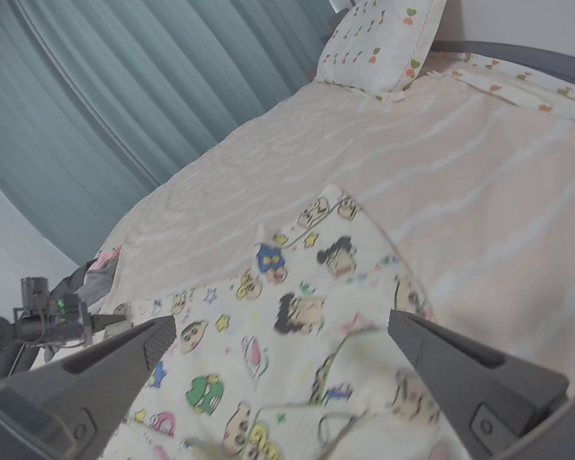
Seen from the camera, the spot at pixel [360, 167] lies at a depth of 332 millimetres.
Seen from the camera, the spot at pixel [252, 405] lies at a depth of 180 millimetres.
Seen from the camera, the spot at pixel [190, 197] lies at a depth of 741 millimetres.
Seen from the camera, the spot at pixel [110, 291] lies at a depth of 554 millimetres.
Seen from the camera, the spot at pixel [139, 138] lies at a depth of 1316 millimetres.
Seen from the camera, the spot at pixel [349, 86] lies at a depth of 616 millimetres.
